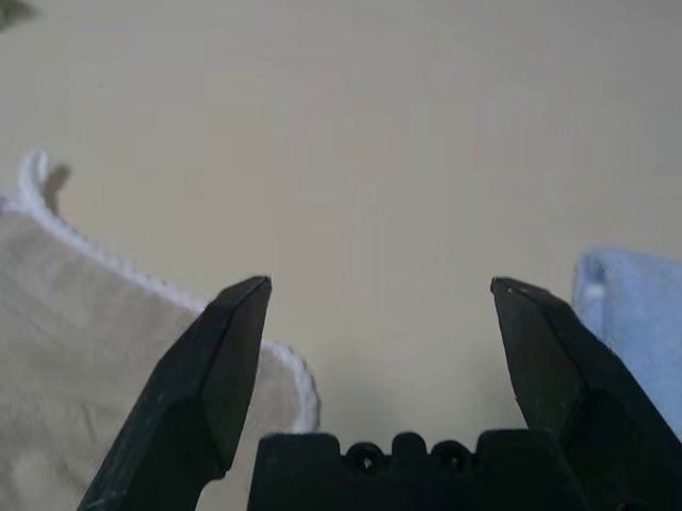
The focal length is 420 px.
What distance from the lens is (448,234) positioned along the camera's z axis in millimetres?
272

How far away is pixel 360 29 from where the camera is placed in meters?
0.45

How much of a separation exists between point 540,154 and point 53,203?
1.166 ft

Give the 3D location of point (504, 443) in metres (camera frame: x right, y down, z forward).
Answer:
(0.026, 0.029, 0.064)

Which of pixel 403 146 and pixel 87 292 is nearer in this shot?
pixel 87 292

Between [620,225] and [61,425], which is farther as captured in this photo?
[620,225]

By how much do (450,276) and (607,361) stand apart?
171mm

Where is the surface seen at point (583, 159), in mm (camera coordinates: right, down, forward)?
(193, -77, 327)

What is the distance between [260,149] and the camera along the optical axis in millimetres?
318

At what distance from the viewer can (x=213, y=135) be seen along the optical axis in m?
0.33

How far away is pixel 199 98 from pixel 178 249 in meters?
0.17

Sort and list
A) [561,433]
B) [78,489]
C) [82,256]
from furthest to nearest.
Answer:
[82,256], [78,489], [561,433]

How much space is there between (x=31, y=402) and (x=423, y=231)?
232 mm

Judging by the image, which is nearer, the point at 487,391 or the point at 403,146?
the point at 487,391

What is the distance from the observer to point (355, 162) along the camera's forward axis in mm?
312

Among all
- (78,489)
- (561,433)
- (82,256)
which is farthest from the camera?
(82,256)

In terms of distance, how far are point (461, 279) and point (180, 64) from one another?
12.87 inches

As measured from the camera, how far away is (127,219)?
0.27 m

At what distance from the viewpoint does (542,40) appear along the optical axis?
45.2 cm

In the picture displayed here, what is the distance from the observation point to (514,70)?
408 millimetres

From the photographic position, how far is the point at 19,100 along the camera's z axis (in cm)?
34.7

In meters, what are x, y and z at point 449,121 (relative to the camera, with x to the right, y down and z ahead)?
(0.093, -0.113, 0.350)

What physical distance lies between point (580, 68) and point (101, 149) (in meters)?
0.45
